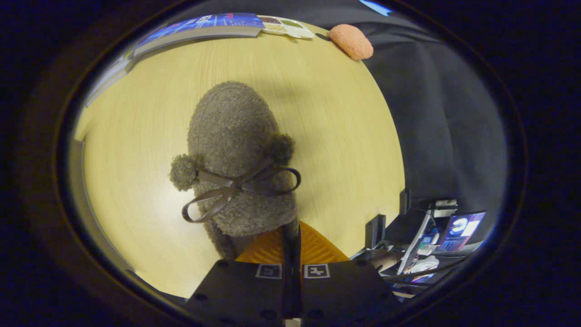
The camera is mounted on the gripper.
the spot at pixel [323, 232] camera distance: 20.3cm.
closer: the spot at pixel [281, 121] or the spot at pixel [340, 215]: The spot at pixel [281, 121].
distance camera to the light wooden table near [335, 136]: 22.8cm.
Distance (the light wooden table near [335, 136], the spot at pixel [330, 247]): 19.0cm.
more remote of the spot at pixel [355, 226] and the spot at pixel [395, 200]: The spot at pixel [395, 200].
